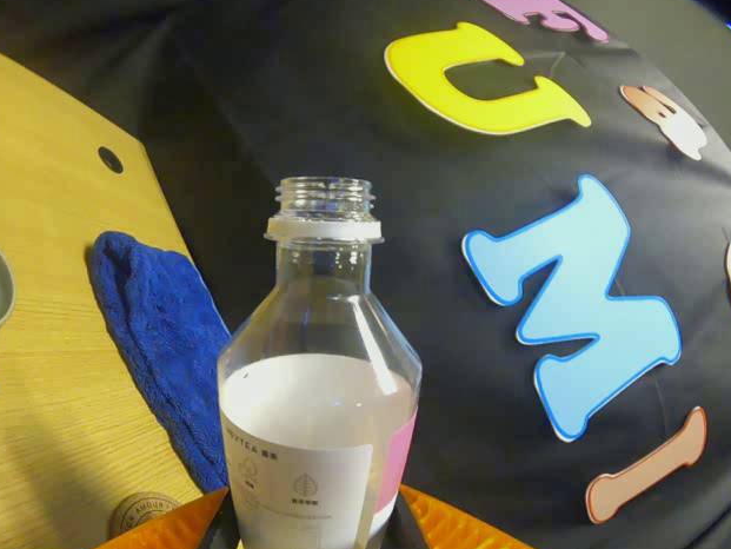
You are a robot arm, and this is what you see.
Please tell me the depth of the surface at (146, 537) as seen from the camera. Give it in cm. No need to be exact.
7

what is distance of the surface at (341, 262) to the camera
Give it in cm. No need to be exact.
10

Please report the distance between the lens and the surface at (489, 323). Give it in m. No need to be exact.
0.52

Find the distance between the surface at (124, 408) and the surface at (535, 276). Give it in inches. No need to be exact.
22

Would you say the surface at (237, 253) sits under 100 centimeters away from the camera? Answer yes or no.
yes

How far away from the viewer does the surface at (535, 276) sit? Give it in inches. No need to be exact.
21

